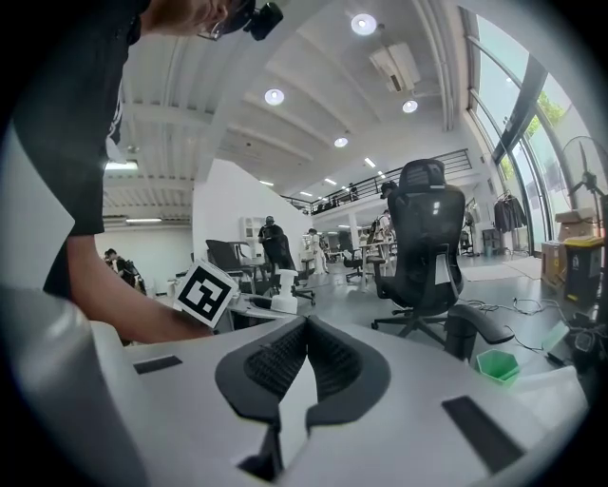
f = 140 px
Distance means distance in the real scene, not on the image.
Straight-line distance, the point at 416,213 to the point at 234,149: 7.58 meters.
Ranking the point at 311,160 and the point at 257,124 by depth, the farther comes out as the point at 311,160.
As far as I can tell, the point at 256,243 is 3.97 meters from the camera.
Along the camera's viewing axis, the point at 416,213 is 0.66 meters out.
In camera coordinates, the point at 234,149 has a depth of 5.51 meters.
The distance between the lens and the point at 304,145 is 6.31 meters.
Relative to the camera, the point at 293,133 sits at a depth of 5.58 meters.
